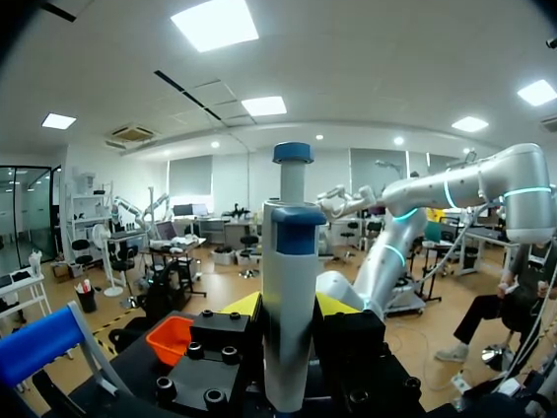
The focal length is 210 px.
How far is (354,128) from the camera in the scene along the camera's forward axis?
3535mm

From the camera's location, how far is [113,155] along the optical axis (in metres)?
3.879

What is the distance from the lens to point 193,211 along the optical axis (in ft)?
17.894

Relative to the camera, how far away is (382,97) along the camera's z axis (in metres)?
2.378

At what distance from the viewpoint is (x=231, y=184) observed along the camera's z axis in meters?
5.440

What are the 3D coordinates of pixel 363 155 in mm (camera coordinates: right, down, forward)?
(2166, -1399, 4960)

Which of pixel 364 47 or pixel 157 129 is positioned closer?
pixel 364 47

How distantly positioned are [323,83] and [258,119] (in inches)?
61.61

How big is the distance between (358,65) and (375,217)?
139.08 inches

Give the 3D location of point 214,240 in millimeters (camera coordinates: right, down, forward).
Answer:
(-1726, 826, 5417)

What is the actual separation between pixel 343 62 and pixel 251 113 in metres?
1.766

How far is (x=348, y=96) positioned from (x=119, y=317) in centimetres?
402.2

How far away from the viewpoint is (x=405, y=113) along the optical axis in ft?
9.126

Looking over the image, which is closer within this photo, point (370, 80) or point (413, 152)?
point (370, 80)

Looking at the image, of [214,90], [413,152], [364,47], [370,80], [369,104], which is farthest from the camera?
[413,152]

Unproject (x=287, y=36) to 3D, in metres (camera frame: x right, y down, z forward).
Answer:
(0.060, -1.521, 1.383)

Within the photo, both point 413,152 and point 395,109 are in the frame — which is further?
point 413,152

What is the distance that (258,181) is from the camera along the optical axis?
5343 millimetres

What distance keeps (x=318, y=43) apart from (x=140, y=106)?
2.486 metres

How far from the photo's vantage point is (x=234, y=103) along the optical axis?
2.739 meters

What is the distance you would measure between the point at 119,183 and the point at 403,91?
6.077 meters

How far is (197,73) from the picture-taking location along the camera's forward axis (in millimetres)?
1836

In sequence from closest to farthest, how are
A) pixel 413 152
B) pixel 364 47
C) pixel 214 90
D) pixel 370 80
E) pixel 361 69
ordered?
pixel 364 47 → pixel 361 69 → pixel 370 80 → pixel 214 90 → pixel 413 152
